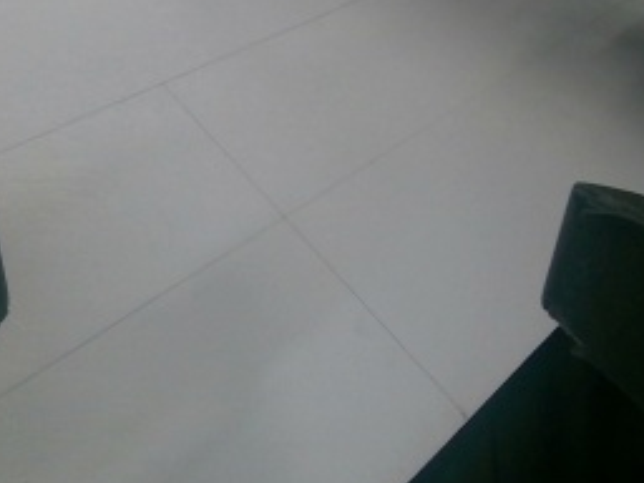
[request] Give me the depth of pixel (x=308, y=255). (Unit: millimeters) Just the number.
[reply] 234
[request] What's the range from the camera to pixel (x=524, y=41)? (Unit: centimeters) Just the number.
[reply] 35.8
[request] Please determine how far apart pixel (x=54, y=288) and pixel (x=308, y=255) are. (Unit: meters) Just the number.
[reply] 0.103
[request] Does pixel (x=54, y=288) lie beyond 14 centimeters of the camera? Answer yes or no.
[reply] yes
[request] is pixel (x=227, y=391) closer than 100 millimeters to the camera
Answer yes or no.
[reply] no
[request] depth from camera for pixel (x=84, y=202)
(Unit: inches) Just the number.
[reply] 8.5
